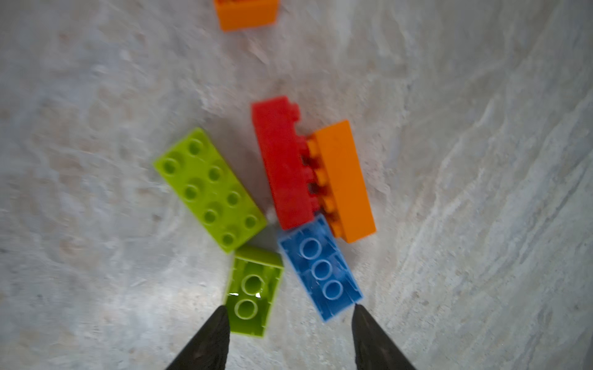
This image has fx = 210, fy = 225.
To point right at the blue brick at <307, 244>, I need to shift 0.012 m to the right and 0.003 m up.
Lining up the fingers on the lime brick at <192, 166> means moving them 0.054 m to the left and 0.050 m up.
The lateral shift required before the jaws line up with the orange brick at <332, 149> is 0.024 m to the right.
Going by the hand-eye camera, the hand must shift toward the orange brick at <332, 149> up.
